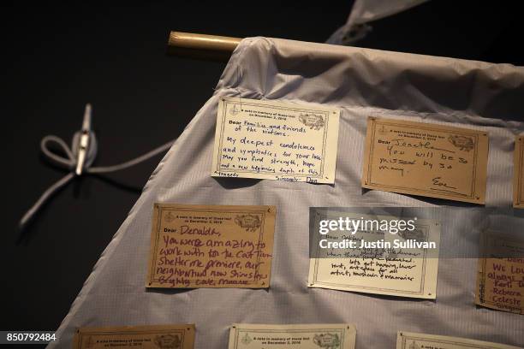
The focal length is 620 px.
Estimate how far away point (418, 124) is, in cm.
66.6
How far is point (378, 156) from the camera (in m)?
0.661
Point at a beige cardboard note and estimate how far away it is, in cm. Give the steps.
Position in the image: (275, 140)
Edge pixels: (215, 137), (336, 145)
Span in pixels = √((336 - 215)² + (145 - 137)²) = 121 px
Physical span ≈ 12.9 cm
Distance = focal length · physical span / span in pixels = 620 · 12.9 / 121 = 66.1 cm
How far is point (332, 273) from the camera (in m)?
0.659
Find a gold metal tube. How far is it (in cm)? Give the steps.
Position in the image: (201, 45)
Edge pixels: (168, 44), (235, 48)
Span in pixels = √((235 - 168)² + (48 - 44)²) = 67 px
Physical span ≈ 7.0 cm
Distance = focal length · physical span / span in pixels = 620 · 7.0 / 67 = 64.8 cm
